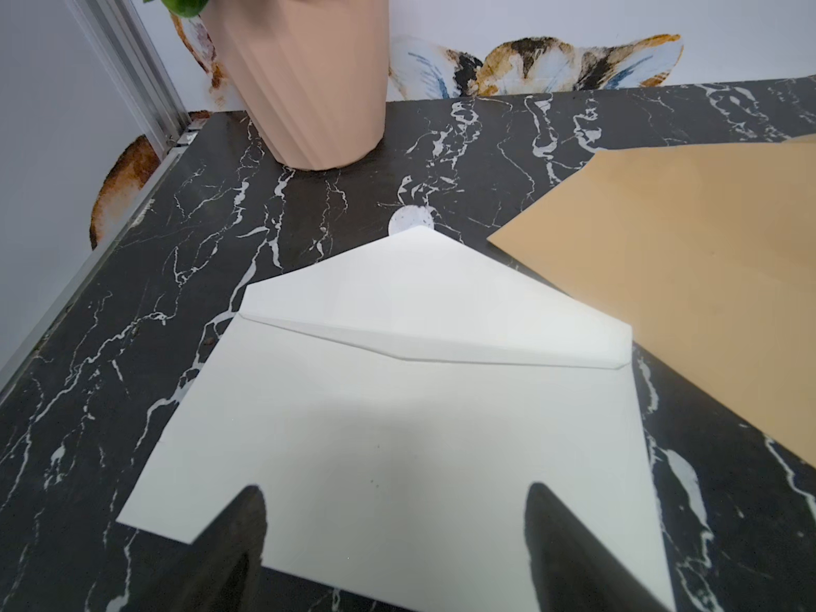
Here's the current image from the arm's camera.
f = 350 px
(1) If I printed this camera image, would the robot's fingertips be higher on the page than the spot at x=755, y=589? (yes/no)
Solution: Yes.
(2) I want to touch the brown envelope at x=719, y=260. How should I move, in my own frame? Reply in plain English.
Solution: Go 7.4 inches right, 0.7 inches up and 5.1 inches forward.
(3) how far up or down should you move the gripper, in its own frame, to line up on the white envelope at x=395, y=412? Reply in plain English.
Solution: For the arm to point straight at the white envelope at x=395, y=412, its up/down shift in the end effector's frame is 1.2 inches down.
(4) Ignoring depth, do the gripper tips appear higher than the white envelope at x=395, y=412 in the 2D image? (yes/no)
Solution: No.
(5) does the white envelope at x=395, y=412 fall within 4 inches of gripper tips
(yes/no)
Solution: Yes.
